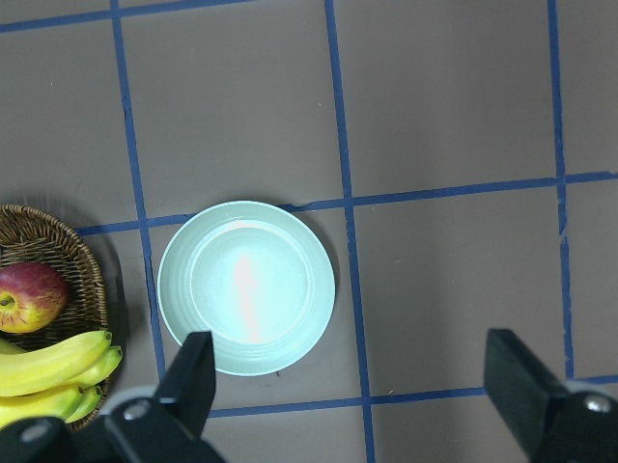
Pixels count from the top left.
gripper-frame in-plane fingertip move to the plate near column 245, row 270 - left by 4.0 inches / down by 3.2 inches
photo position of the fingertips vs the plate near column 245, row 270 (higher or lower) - lower
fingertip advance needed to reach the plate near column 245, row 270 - 13.6 inches
